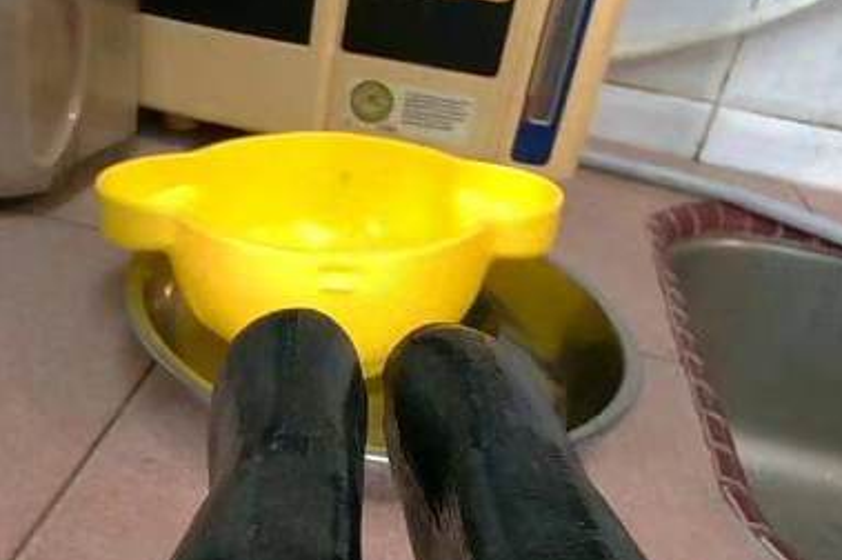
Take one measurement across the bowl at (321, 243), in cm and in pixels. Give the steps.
Actual size ≈ 11.8 cm
Opposite edges: (96, 189), (483, 283)
Size in the image = √((483 - 96)² + (283 - 189)²) = 398 px
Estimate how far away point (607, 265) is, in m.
0.401
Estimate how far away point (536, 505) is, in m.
0.069
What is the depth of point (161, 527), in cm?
22.6
